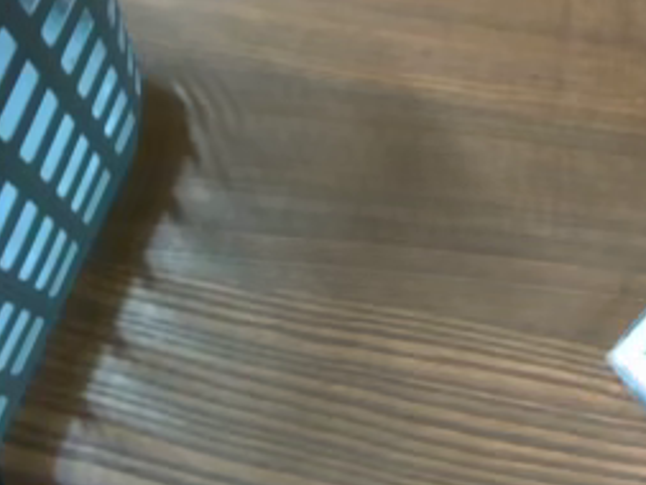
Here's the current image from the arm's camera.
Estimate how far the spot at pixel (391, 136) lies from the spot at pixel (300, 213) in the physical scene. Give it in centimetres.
~6.6 cm
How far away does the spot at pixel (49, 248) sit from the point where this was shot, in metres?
It's 0.364 m away.
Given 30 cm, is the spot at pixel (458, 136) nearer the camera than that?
no
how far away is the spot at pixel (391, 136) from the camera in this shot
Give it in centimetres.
45.1 cm from the camera.
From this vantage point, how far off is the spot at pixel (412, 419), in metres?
Roughly 0.412 m from the viewpoint.
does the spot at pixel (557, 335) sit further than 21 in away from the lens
no
